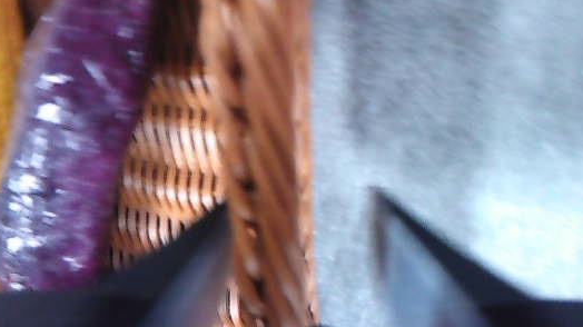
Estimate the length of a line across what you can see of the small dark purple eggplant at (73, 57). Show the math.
Actual size ≈ 3.0 cm
Opposite edges: (28, 46), (147, 76)
Size in pixels = √((147 - 28)² + (76 - 46)²) = 123 px
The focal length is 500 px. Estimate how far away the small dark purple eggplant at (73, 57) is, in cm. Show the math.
Distance = focal length × actual size / size in pixels = 500 × 3.0 / 123 = 12.2 cm
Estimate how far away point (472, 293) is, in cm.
7.5
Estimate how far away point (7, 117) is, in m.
0.164
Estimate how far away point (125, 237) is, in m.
0.191
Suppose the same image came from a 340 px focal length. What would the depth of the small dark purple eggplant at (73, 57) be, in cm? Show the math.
Distance = focal length × actual size / size in pixels = 340 × 3.0 / 123 = 8.3 cm
